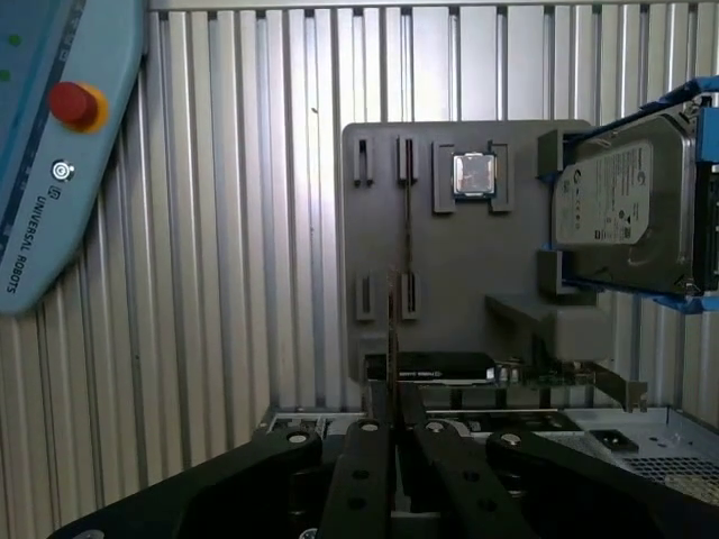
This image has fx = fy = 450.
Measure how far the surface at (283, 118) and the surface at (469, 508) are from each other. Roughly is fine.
35 cm.

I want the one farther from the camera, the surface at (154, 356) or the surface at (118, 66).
The surface at (154, 356).

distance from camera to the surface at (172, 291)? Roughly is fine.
37 cm.

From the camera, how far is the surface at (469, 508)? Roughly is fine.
7 cm.

